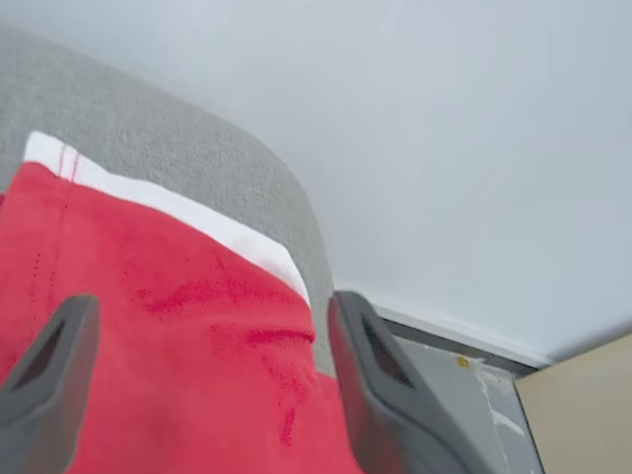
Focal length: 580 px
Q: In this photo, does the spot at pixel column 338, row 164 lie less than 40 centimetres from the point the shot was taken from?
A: Nope.
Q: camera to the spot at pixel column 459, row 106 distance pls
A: About 58.8 centimetres.
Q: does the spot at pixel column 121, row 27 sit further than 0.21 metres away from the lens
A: Yep.
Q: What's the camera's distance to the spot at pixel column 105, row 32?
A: About 45.9 centimetres.
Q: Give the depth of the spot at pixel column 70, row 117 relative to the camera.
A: About 28.1 centimetres.
